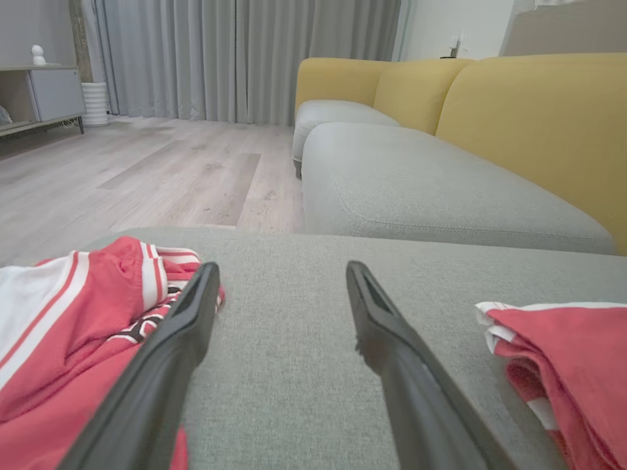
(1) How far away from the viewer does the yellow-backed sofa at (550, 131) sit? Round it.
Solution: 91 centimetres
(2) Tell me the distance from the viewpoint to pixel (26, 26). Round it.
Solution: 211 centimetres
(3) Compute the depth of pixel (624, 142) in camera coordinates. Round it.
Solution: 71 centimetres
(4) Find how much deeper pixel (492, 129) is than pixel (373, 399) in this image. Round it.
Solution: 97 centimetres
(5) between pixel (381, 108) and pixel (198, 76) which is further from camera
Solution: pixel (198, 76)
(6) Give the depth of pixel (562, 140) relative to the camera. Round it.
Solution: 87 centimetres
